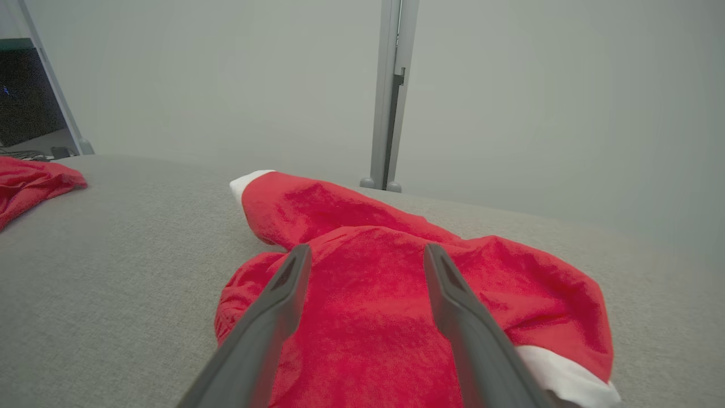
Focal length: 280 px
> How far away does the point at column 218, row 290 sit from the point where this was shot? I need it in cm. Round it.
Maybe 22 cm.
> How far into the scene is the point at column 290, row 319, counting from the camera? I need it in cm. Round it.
About 8 cm from the camera.
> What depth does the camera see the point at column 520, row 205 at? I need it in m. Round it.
It's about 0.68 m away.
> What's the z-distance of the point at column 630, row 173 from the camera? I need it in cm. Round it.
58 cm or so.
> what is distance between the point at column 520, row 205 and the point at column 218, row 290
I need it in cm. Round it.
69 cm
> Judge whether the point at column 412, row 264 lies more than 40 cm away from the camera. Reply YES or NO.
NO
